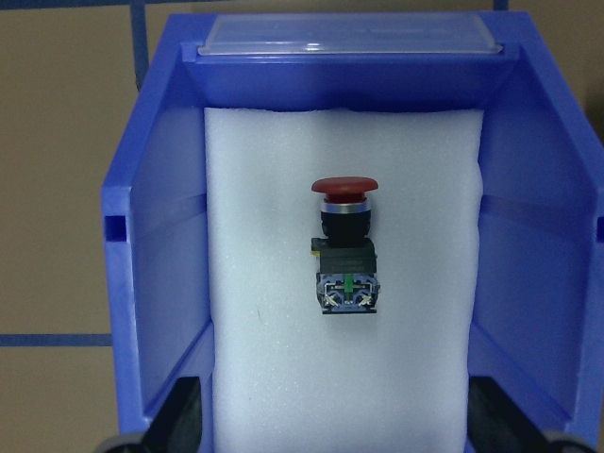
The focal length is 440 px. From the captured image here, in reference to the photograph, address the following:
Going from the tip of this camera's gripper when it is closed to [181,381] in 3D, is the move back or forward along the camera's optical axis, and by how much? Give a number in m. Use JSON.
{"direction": "back", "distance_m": 0.020}

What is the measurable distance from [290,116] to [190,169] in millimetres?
69

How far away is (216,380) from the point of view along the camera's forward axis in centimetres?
29.5

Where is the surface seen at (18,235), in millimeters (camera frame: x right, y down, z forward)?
(-204, 5, 311)

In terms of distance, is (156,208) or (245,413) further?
(245,413)

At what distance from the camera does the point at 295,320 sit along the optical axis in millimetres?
288

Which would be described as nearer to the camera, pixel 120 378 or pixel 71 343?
pixel 120 378

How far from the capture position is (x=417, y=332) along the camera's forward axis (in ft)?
0.940

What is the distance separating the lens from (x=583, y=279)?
6.91 inches

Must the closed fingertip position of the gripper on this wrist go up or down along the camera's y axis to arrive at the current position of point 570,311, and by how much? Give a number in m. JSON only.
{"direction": "up", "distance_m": 0.022}

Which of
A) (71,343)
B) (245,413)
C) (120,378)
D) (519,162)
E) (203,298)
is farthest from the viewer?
(71,343)

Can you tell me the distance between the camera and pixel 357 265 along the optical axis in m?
0.249

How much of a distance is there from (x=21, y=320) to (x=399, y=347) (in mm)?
273

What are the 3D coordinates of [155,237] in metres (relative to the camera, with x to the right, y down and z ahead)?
(-0.068, 0.004, 0.198)

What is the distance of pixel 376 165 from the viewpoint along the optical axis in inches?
10.70

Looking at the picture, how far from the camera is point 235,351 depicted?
29.2 cm

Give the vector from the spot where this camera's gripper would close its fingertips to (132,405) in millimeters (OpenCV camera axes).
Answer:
(-85, 17, 24)

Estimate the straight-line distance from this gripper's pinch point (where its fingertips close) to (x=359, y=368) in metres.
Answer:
0.138

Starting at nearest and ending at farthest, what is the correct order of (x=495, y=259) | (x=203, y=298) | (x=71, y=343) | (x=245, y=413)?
1. (x=495, y=259)
2. (x=203, y=298)
3. (x=245, y=413)
4. (x=71, y=343)

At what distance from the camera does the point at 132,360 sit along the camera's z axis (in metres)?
0.181

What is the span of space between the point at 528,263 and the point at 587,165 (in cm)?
6.1

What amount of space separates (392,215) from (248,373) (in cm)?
14.1

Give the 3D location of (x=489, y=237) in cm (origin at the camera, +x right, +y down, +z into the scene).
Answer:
(11.0, 0.5, 26.1)

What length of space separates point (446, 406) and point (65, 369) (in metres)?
0.276

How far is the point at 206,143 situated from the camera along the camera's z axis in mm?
271

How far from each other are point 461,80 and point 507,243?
0.093 meters

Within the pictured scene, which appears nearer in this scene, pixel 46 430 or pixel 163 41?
pixel 163 41
